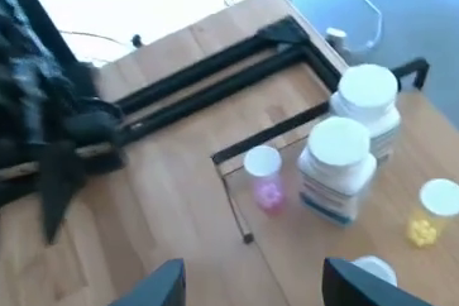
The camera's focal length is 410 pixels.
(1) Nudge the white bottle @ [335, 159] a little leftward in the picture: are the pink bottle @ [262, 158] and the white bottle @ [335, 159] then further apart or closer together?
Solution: closer together
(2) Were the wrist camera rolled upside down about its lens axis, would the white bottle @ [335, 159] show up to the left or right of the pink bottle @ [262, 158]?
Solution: left
